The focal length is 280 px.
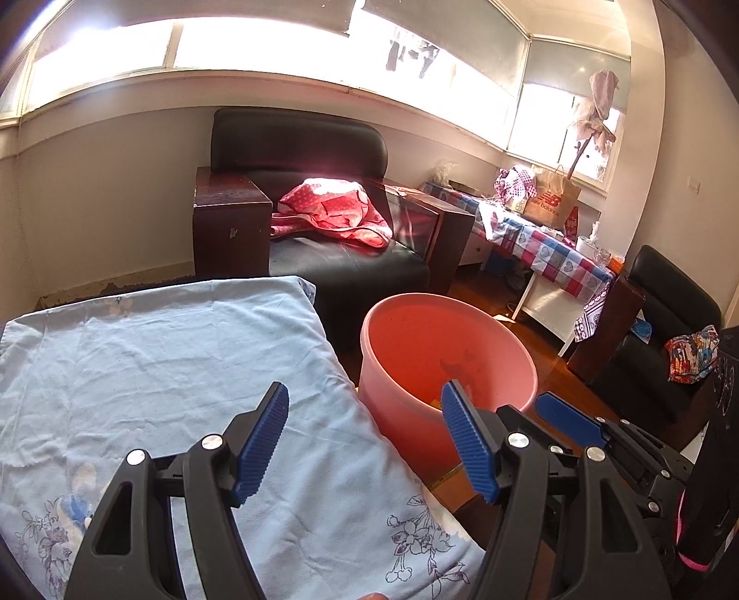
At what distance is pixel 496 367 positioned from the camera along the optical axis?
15.15 inches

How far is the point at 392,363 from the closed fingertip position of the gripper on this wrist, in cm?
30.8

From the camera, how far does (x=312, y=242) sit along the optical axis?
874 mm

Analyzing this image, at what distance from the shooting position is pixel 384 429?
0.29m

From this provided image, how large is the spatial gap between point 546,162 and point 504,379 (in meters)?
2.17

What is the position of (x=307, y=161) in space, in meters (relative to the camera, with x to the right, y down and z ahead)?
(-0.243, -0.626, 1.033)

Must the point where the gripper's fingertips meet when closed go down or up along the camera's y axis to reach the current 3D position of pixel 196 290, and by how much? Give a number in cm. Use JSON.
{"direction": "up", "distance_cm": 6.8}

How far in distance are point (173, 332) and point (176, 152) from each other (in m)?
1.03

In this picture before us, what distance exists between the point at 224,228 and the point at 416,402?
1.762ft

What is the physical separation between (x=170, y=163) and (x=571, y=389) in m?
2.07

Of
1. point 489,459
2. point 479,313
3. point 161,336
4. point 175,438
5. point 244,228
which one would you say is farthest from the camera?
point 244,228

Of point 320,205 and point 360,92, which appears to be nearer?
point 320,205

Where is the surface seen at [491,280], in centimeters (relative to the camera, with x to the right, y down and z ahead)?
(91.2, -24.1, 194.0)

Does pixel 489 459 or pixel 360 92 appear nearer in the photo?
pixel 489 459

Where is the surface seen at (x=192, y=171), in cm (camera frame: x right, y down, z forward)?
(-74.6, -61.0, 93.8)

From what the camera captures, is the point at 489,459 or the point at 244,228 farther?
the point at 244,228

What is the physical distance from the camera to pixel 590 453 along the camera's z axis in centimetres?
6.1

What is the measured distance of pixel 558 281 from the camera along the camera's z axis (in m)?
1.21

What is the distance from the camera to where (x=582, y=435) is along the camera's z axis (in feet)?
0.41

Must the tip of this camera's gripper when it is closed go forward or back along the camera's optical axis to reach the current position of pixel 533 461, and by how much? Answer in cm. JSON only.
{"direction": "back", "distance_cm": 6.6}

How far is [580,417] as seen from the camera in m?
0.13

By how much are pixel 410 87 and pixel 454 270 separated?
117.9 centimetres

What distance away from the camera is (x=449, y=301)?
1.357ft

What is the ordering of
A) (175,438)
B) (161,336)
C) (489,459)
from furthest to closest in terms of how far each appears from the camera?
(161,336) > (175,438) > (489,459)

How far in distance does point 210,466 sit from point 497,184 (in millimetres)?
1914

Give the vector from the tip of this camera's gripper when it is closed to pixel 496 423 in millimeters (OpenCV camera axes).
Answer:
(45, 3, -44)

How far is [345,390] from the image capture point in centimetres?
27.6
